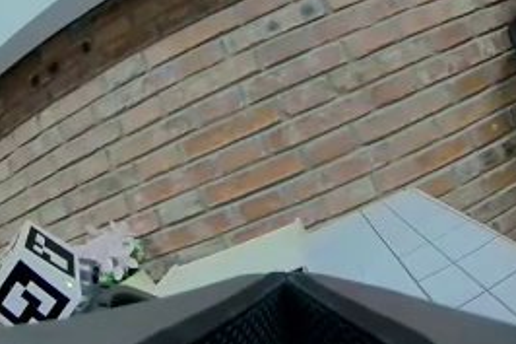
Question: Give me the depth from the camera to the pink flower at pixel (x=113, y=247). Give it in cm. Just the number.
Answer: 52.4

